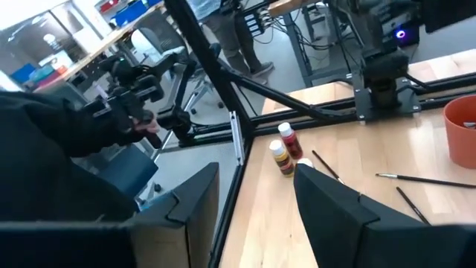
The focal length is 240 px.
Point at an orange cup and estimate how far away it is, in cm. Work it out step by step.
Location: (460, 109)
Edge pixels: (459, 97), (459, 165)
Apparent size = 165 - 97 = 68 px
Real size ≈ 11.8 cm
Depth = focal length × real size / apparent size = 240 × 11.8 / 68 = 41.6 cm
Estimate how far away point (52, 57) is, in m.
3.21
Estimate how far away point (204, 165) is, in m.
2.12
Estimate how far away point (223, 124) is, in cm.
82.9
